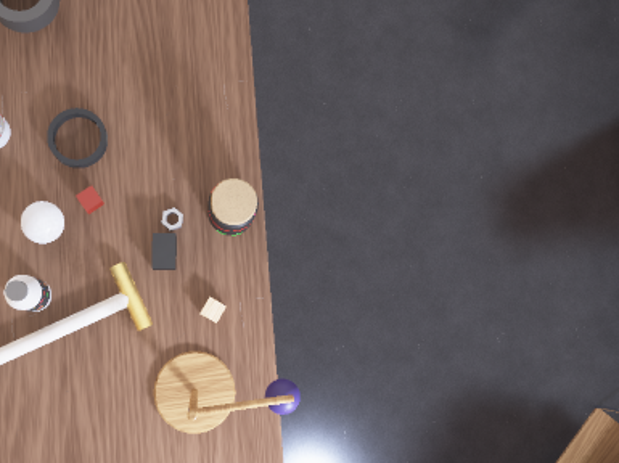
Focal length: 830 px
Q1. Which has more distance from the camera: the point at (584, 77) or the jar at (232, 206)?
A1. point at (584, 77)

Q2. Please determine how far apart the bottle at (28, 293) and the jar at (232, 206) are. Report lengths in m. Digits only.
A2. 0.3

Q3. From the viewpoint of this shot, is the bottle at (28, 293) under 2 m away? Yes or no?
A3. Yes.

